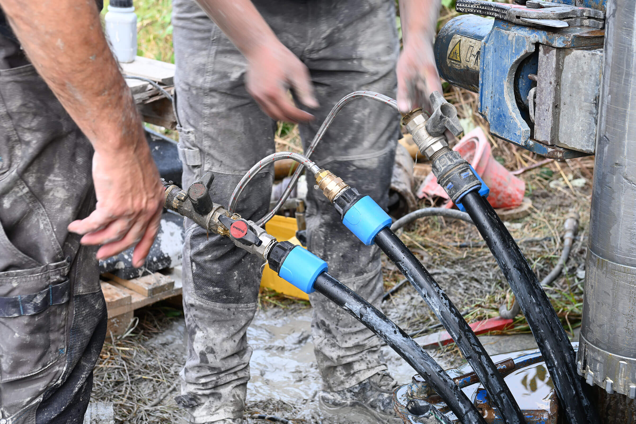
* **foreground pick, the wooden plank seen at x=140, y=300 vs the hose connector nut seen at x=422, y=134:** the hose connector nut
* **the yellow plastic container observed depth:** 227 cm
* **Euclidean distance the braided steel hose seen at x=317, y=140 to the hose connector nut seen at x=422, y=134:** 23 cm
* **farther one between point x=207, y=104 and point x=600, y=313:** point x=207, y=104
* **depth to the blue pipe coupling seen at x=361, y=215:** 140 cm
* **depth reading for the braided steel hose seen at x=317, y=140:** 158 cm
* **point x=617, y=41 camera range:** 122 cm
